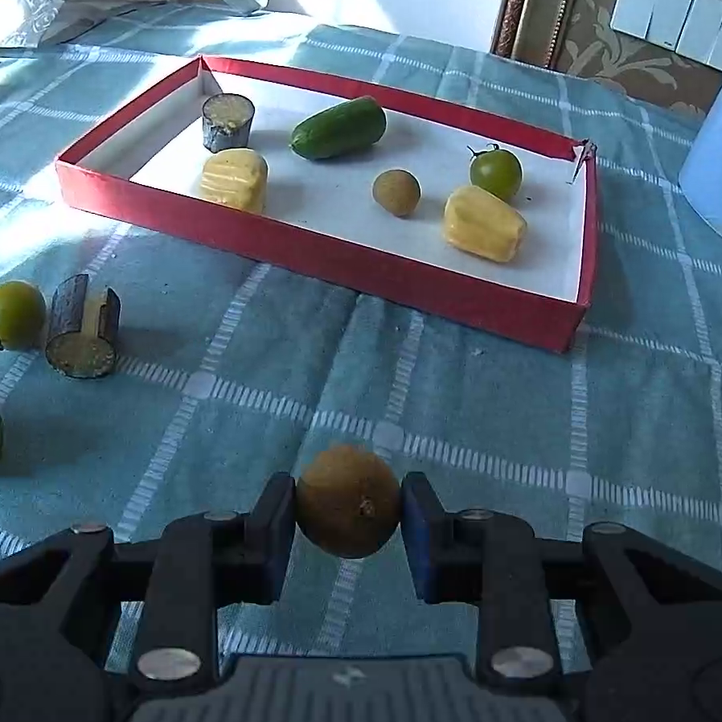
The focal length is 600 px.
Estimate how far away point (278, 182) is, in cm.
37.4
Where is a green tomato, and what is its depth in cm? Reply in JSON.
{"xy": [497, 172], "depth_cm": 36.8}
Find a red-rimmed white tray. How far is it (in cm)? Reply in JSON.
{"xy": [542, 299], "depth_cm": 27.8}
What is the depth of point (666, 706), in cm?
4.4
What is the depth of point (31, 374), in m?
0.261
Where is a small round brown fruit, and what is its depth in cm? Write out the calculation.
Pixel: (394, 190)
Edge pixels: (377, 176), (416, 205)
Apparent span = √((416 − 377)² + (205 − 176)²) = 49 px
True span ≈ 3.0 cm
Depth = focal length × true span / apparent span = 600 × 3.0 / 49 = 36.7 cm
